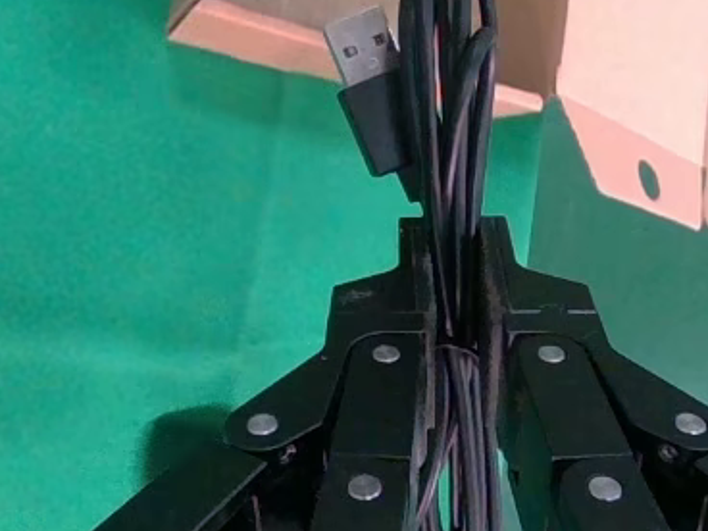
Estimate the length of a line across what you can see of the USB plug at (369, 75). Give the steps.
Actual size ≈ 2.9 cm
Edges: (355, 16), (392, 173)
Size in the image = √((392 − 355)² + (173 − 16)²) = 161 px
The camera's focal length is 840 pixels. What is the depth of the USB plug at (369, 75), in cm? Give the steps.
Depth = focal length × actual size / size in the image = 840 × 2.9 / 161 = 15.1 cm
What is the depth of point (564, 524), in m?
0.087
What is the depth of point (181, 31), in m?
0.367
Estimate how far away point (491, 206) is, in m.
0.459
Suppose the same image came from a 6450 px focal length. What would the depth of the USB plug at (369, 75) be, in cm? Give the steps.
Depth = focal length × actual size / size in the image = 6450 × 2.9 / 161 = 116.2 cm
